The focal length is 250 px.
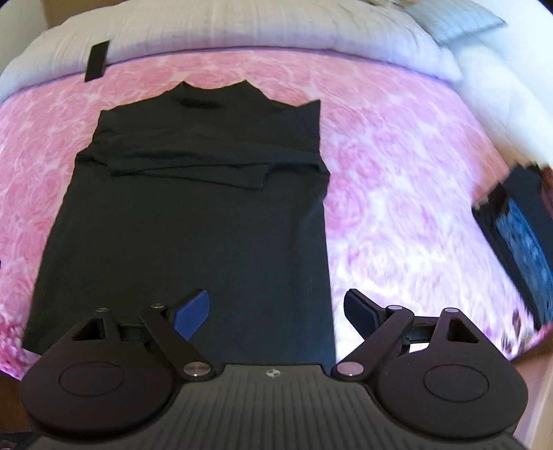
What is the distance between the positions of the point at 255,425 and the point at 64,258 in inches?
17.25

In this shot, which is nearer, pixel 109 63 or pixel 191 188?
pixel 191 188

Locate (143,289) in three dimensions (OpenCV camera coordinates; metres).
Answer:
(-0.176, 0.067, 0.323)

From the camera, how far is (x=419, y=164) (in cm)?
48.7

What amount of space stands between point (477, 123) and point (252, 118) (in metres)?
0.795

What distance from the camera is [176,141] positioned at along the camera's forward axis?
0.423 metres

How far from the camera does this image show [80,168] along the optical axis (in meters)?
0.398

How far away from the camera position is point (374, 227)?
40.2 cm

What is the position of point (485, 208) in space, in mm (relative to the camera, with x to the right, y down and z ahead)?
(472, -72, 424)

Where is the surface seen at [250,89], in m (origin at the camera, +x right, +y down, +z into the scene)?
(-0.048, -0.331, 0.499)

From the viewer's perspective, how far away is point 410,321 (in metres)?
0.079

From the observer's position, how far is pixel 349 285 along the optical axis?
35.5cm

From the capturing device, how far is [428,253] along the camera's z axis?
39.1cm

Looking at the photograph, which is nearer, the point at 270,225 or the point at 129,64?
the point at 270,225

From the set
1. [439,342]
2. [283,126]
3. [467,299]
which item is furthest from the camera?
[283,126]

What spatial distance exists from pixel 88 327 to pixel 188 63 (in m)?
0.759

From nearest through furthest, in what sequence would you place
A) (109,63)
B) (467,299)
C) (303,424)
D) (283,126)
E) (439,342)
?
(303,424) → (439,342) → (467,299) → (283,126) → (109,63)

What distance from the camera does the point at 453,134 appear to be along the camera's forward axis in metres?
0.564

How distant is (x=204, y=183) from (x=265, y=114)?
0.206 meters

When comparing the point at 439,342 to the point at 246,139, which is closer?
the point at 439,342

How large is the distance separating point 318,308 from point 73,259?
1.255 feet

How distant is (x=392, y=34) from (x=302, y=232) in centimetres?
81.4

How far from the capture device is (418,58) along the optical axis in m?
0.642
